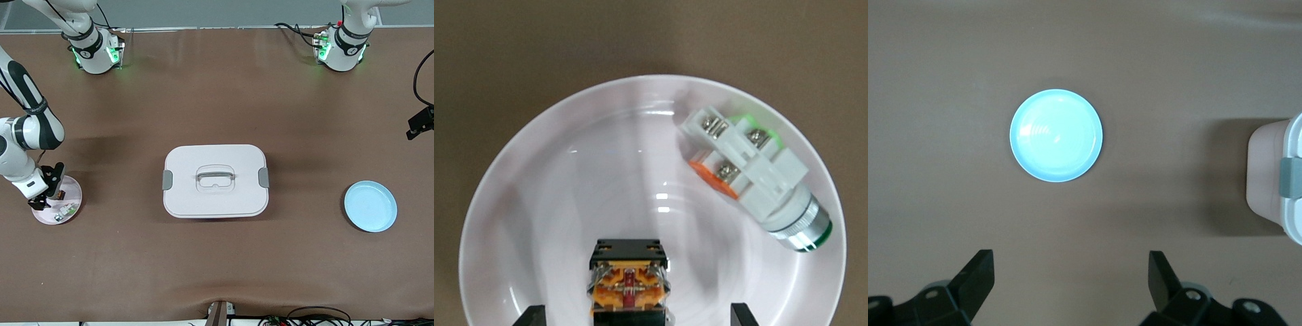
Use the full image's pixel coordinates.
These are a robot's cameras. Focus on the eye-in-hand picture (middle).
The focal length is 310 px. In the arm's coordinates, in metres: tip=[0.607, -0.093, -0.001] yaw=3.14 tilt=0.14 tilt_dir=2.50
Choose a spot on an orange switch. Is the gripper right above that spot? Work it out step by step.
Orange switch: pixel (628, 296)
Going straight down, the gripper lands at: (638, 309)
Gap right in the picture ≈ -0.006 m
Gap up in the picture ≈ 0.021 m
Picture right, in the arm's axes = (cos(yaw), sin(yaw)) = (cos(3.14), sin(3.14)) = (-1.000, 0.002)
Picture up, in the arm's axes = (-sin(yaw), cos(yaw)) = (-0.002, -1.000)
Move = gap right × picture right + gap up × picture up = -0.006 × (-1.000, 0.002) + 0.021 × (-0.002, -1.000) = (0.006, -0.021) m
Goal = tip + move = (0.607, -0.093) + (0.006, -0.021) = (0.613, -0.114) m
Distance to move = √(0.006² + (-0.021)²) = 0.022 m
Lined up (within 0.02 m)? 0.022 ≥ 0.02, so no
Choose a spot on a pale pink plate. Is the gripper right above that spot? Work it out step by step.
Pale pink plate: pixel (520, 178)
Going straight down, the gripper lands at: (638, 309)
Gap right in the picture ≈ -0.051 m
Gap up in the picture ≈ 0.071 m
Picture right, in the arm's axes = (cos(yaw), sin(yaw)) = (cos(3.14), sin(3.14)) = (-1.000, 0.002)
Picture up, in the arm's axes = (-sin(yaw), cos(yaw)) = (-0.002, -1.000)
Move = gap right × picture right + gap up × picture up = -0.051 × (-1.000, 0.002) + 0.071 × (-0.002, -1.000) = (0.051, -0.071) m
Goal = tip + move = (0.607, -0.093) + (0.051, -0.071) = (0.658, -0.164) m
Distance to move = √(0.051² + (-0.071)²) = 0.087 m
Lined up (within 0.02 m)? 0.087 ≥ 0.02, so no
